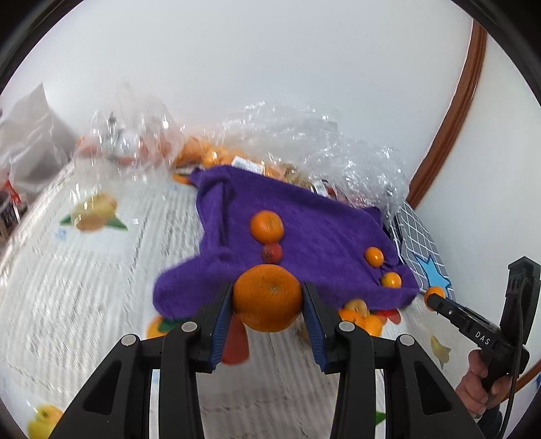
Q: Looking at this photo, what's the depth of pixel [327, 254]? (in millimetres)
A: Roughly 296 millimetres
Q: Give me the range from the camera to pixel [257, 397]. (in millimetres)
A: Roughly 122 millimetres
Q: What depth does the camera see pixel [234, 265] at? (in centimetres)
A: Roughly 16.7 centimetres
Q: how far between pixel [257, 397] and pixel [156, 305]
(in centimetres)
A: Roughly 10.6 centimetres
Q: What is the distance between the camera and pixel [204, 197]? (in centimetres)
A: Roughly 24.7 centimetres
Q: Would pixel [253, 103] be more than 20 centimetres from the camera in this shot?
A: Yes
